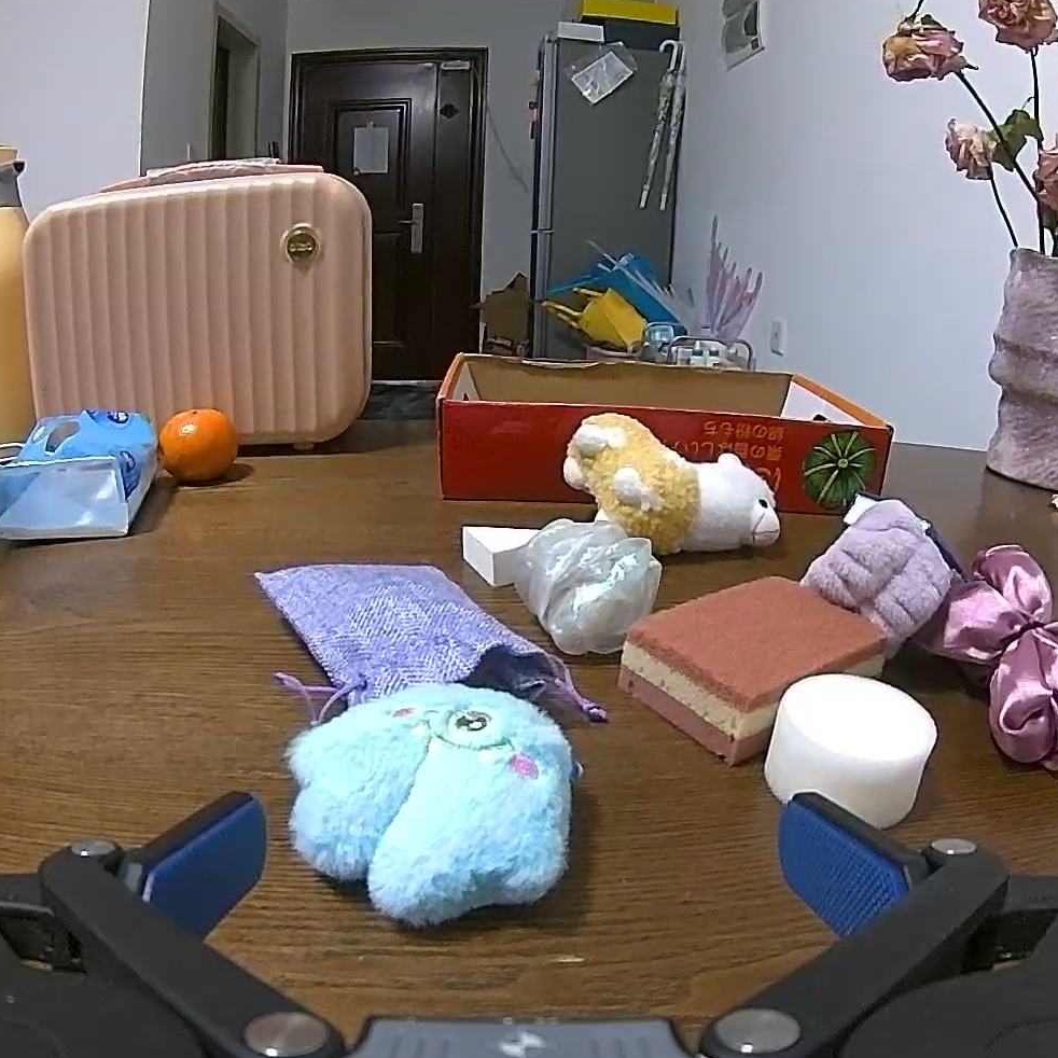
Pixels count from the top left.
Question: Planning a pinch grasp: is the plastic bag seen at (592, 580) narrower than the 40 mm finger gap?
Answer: no

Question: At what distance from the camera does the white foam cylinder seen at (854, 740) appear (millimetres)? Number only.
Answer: 251

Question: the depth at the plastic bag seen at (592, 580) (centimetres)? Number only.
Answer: 34.9

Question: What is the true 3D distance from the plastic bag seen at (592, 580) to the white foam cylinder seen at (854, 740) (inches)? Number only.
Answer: 5.5

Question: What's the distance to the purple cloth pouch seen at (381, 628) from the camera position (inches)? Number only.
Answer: 12.0

